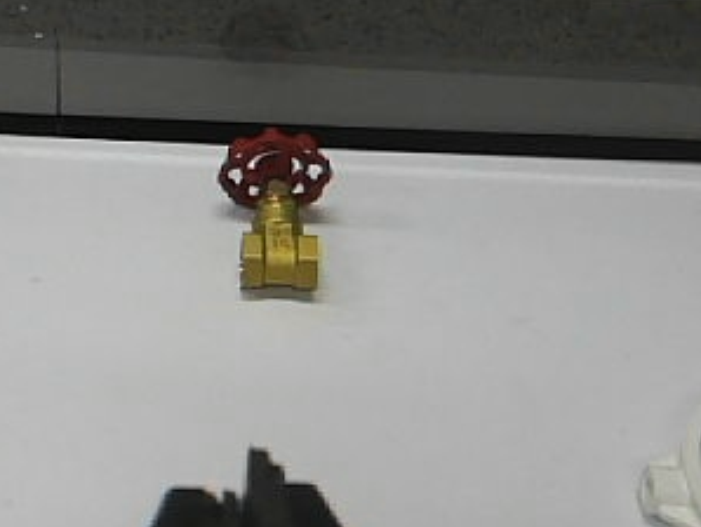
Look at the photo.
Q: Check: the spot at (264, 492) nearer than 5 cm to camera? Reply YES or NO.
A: NO.
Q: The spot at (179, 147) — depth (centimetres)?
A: About 59.1 cm.
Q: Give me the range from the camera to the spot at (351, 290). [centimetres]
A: About 51.7 cm.
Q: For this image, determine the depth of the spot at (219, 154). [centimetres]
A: About 59.1 cm.
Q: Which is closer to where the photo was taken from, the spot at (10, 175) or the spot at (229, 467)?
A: The spot at (229, 467).
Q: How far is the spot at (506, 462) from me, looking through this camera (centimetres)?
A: About 44.5 cm.
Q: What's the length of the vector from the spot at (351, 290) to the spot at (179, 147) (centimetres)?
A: About 13.6 cm.
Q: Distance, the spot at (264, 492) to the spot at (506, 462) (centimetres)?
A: About 33.6 cm.
